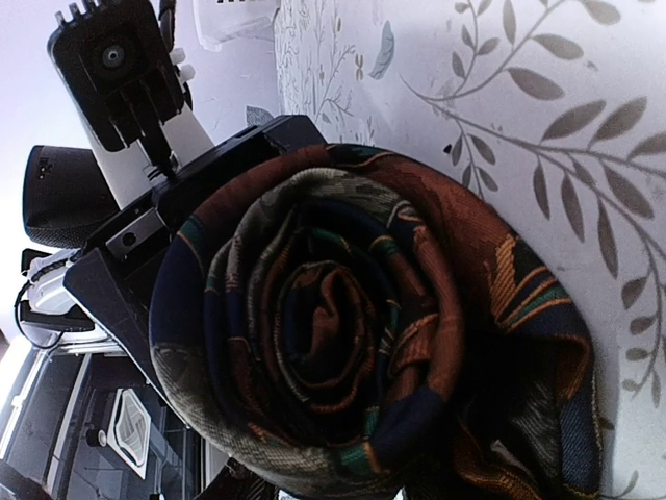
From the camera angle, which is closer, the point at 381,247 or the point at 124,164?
the point at 381,247

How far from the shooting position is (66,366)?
249.0cm

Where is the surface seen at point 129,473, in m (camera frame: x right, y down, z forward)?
(-2.266, 2.492, 2.918)

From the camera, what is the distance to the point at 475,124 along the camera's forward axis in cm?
6.6

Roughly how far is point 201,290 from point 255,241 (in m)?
0.017

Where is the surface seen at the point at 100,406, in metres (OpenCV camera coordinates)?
(-2.463, 1.672, 2.914)

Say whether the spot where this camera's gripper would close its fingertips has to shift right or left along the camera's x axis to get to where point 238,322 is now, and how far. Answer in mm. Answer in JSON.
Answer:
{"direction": "left", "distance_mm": 21}

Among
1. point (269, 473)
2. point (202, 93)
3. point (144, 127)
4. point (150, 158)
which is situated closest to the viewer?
point (269, 473)

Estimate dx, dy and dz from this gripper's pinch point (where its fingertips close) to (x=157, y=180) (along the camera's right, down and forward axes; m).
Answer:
(-0.076, -0.080, 0.042)

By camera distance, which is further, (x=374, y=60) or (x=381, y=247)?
(x=374, y=60)

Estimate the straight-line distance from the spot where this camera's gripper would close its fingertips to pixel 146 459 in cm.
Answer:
467.6

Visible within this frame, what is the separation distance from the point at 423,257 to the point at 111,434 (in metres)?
4.185

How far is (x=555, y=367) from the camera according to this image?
47mm

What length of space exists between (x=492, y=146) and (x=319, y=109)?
185mm

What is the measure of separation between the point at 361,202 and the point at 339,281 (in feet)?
0.061

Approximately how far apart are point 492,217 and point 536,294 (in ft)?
0.060

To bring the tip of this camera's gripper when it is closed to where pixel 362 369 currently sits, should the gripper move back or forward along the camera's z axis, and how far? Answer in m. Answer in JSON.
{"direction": "back", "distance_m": 0.022}

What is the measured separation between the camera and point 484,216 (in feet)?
0.213

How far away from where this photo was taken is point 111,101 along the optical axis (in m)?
0.094

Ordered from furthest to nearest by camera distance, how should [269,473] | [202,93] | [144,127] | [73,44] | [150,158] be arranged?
[202,93], [150,158], [144,127], [73,44], [269,473]

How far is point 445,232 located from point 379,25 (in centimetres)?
7.8

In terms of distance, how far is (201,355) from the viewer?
6.3 cm

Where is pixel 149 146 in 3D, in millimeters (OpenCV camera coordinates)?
(-72, -39, 121)

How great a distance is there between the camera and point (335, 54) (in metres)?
0.165

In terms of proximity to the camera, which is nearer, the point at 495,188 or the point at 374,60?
the point at 495,188

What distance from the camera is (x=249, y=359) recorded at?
0.220 feet

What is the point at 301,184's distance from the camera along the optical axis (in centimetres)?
8.5
